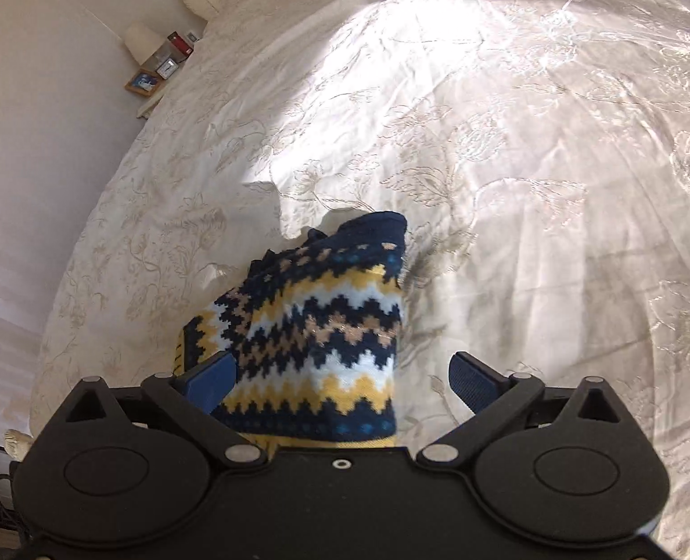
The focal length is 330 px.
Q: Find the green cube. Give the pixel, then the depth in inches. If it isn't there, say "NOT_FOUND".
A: NOT_FOUND
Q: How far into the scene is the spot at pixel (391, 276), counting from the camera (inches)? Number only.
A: 8.5
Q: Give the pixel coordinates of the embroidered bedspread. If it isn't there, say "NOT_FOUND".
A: (519, 208)
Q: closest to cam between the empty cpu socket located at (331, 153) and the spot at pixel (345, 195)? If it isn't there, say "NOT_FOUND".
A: NOT_FOUND
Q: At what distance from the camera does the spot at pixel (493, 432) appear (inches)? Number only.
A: 2.4
